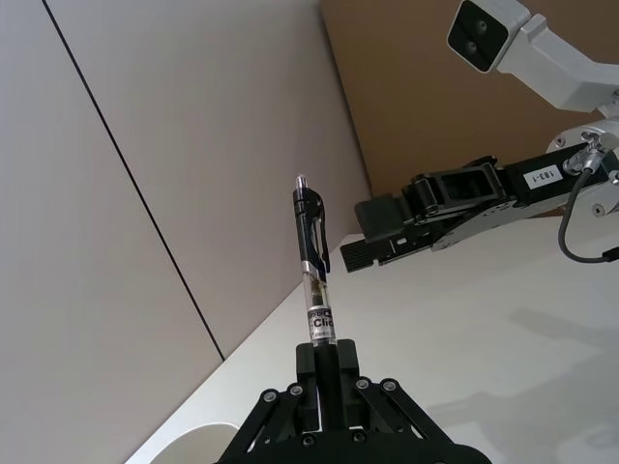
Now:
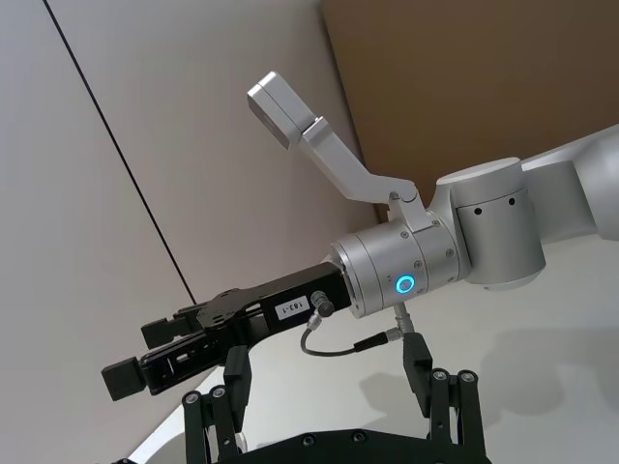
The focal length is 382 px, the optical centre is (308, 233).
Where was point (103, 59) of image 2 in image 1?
[103, 61]
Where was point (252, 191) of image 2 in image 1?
[253, 193]
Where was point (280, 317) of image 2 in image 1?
moved
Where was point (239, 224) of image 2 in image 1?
[239, 226]
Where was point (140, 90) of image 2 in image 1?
[140, 91]
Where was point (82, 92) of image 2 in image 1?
[82, 94]
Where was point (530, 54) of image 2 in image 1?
hidden
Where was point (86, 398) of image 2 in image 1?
[87, 402]
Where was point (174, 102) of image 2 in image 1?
[174, 104]
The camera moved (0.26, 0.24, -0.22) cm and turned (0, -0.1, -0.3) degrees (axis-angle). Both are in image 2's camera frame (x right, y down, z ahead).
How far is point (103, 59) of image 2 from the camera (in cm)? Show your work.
Same point in image 1: (103, 61)
Lens distortion: small
With the camera's turn undone = (103, 61) rotated by (0, 0.1, 0.3) degrees = (105, 60)
Shift in x = 105 − 103 = 2 px, too small to triangulate
Estimated depth ≈ 48.5 cm
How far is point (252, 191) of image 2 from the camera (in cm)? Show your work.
Same point in image 1: (253, 193)
Lens distortion: small
With the camera's turn undone = (253, 193) rotated by (0, 0.1, 0.3) degrees = (254, 193)
Shift in x = 254 − 252 = 2 px, too small to triangulate
Estimated depth ≈ 68.1 cm
